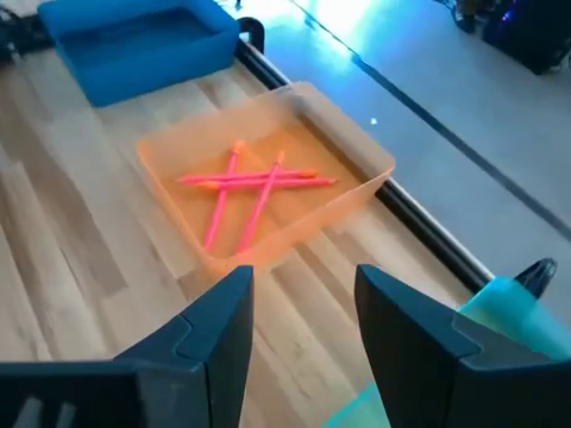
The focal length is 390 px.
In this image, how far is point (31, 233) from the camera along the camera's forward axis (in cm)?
41.8

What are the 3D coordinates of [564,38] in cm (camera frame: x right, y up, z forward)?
(161.5, 101.8, 226.8)

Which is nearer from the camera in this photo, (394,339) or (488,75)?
(394,339)

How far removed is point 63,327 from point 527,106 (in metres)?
2.570

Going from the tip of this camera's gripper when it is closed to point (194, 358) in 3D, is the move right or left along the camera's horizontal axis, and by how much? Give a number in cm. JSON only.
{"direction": "left", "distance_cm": 2.1}

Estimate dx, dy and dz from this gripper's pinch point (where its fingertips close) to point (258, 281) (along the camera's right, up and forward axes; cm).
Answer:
(-3.7, -5.5, 31.6)

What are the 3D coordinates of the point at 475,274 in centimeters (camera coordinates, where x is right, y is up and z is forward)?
(22.2, -7.0, 45.7)

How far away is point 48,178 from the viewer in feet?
1.523

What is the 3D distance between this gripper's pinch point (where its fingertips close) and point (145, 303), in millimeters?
328

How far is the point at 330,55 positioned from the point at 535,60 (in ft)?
4.232

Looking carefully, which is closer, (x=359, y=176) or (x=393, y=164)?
(x=393, y=164)

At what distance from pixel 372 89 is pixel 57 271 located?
2038 millimetres

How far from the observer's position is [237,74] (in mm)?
640

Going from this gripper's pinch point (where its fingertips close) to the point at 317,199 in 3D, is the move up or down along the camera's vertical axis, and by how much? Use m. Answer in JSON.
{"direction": "up", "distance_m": 0.038}

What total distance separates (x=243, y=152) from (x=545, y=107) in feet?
7.801

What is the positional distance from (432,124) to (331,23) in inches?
40.33

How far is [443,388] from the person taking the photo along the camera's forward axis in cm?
6.4

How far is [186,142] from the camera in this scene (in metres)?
0.477

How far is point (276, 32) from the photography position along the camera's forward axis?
238.7 cm

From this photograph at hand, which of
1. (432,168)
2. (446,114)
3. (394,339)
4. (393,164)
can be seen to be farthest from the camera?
(446,114)

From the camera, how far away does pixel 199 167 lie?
0.508 m

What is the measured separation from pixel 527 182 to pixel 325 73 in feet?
3.866

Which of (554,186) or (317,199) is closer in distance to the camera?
(317,199)

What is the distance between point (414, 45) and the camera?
8.110ft

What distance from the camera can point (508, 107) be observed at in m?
2.207

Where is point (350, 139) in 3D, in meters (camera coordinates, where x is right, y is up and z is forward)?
(0.086, 0.099, 0.518)

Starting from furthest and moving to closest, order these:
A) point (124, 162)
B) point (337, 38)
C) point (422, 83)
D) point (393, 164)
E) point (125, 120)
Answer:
point (337, 38) → point (422, 83) → point (125, 120) → point (124, 162) → point (393, 164)
